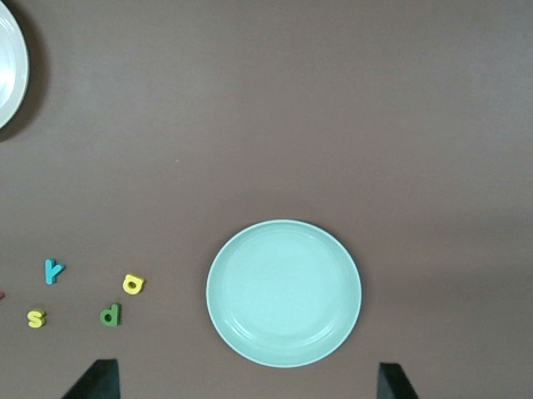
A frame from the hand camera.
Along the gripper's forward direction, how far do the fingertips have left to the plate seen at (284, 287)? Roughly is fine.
0.41 metres
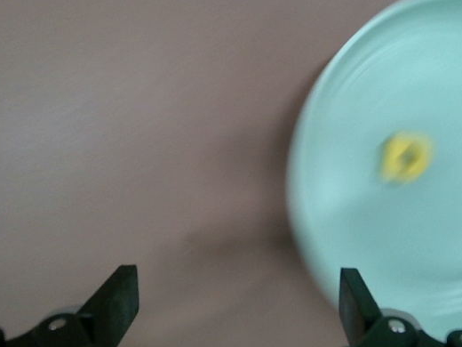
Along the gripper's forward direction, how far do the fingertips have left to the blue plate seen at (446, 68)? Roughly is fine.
0.05 metres
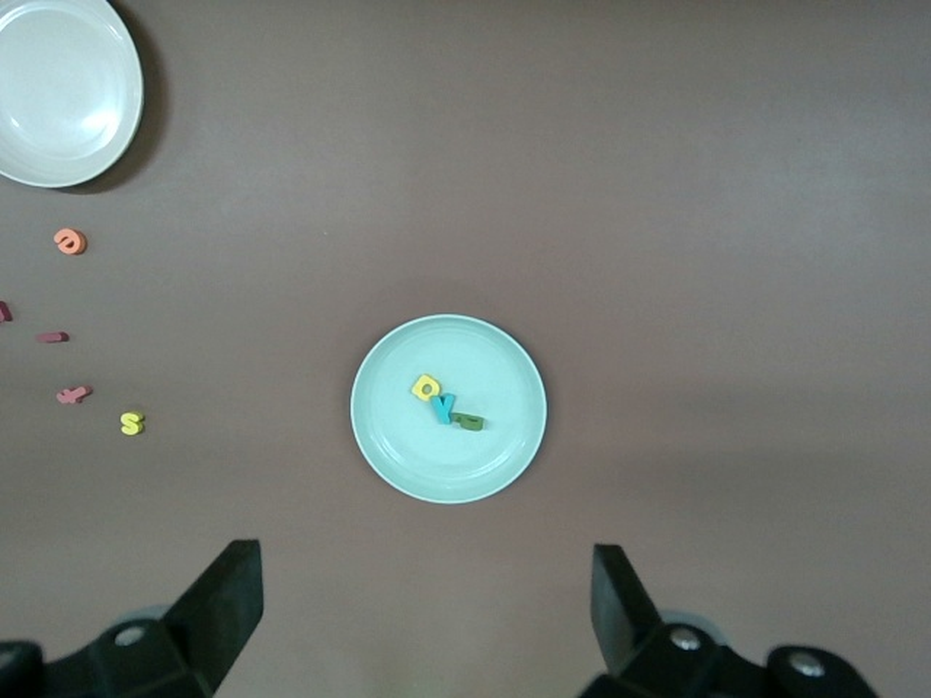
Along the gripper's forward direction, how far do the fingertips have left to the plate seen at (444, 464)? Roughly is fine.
0.43 metres
